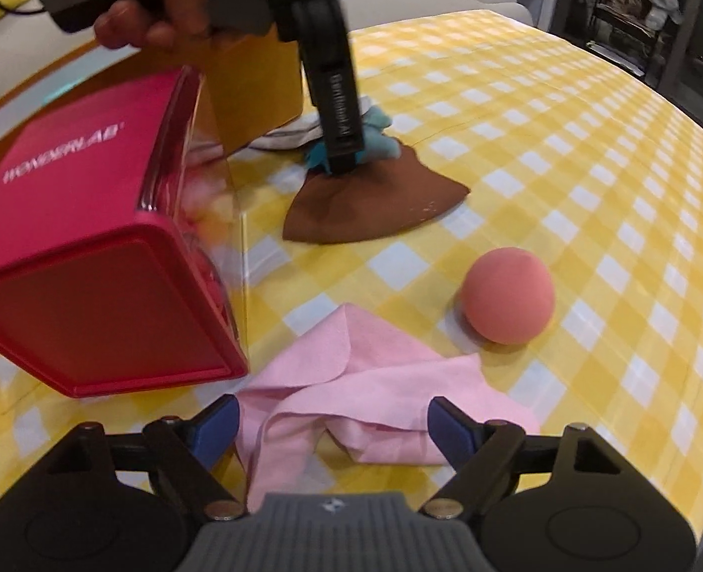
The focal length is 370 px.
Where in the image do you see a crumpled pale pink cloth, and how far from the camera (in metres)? <340, 376>, 0.156 metres
